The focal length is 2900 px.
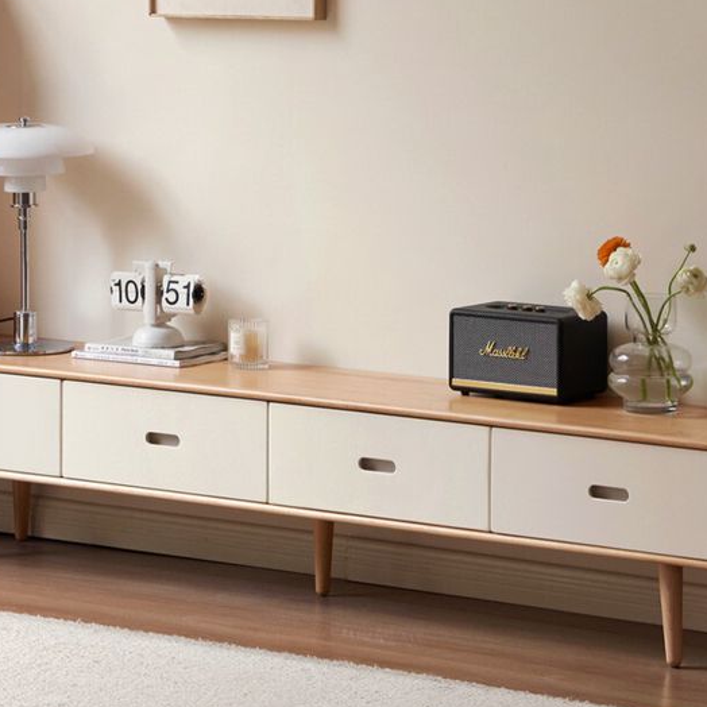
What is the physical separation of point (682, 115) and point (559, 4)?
1.17 feet

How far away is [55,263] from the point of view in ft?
22.1

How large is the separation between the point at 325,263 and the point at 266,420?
0.58 m

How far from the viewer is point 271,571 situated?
6382 mm

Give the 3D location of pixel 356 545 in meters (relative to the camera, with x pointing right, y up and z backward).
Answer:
(0.01, -0.42, -6.27)

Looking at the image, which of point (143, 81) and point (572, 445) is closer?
point (572, 445)

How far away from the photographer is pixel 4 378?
6212 millimetres

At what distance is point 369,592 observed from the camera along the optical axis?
6.12 m

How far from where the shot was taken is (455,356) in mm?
5684

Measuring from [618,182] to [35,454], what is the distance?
1415 mm

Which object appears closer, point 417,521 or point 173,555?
point 417,521

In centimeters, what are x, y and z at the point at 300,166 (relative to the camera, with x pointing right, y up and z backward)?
(-11, 40, -623)

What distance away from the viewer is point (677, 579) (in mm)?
5250

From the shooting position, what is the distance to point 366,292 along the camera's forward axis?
6.16 meters

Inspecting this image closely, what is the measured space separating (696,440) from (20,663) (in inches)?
50.6

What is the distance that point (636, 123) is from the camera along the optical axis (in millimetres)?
5631

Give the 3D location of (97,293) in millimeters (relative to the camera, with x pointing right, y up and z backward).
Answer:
(-591, 139, -6685)

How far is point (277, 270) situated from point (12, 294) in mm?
835

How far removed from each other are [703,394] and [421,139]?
833 mm

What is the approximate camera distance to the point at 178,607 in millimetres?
5915
